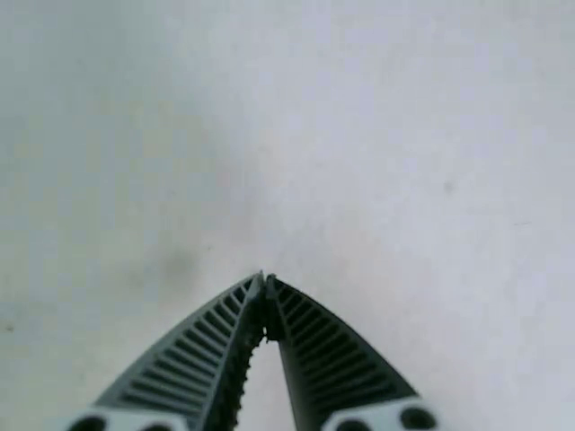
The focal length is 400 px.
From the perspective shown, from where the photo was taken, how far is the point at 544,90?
17.8cm

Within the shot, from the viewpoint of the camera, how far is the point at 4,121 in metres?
0.125

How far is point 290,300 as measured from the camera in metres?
0.112

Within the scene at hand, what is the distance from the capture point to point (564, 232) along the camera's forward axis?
177 mm

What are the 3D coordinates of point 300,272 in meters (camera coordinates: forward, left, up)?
(0.147, -0.005, -0.020)

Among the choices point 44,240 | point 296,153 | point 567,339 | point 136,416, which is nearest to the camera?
point 136,416

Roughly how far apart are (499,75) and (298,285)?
0.123 m

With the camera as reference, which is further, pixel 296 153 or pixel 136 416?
pixel 296 153

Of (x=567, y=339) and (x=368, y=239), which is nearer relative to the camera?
(x=368, y=239)

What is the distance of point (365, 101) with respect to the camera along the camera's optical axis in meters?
0.156

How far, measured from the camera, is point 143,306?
133 millimetres

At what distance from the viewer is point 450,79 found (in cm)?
16.6

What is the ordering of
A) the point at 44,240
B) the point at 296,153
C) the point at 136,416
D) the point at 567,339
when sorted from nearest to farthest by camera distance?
the point at 136,416 → the point at 44,240 → the point at 296,153 → the point at 567,339

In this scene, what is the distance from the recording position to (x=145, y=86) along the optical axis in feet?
0.447

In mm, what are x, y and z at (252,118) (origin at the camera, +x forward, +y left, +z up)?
(145, 12, 35)

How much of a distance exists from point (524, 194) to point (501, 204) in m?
0.012

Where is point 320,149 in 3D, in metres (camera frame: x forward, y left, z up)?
(0.151, -0.012, 0.025)

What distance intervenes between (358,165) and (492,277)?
0.073 meters

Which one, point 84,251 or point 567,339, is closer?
point 84,251

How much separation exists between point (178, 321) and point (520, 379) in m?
0.140

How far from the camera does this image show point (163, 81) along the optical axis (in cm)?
13.8

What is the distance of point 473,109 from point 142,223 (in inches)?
5.40

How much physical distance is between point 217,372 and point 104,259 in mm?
64
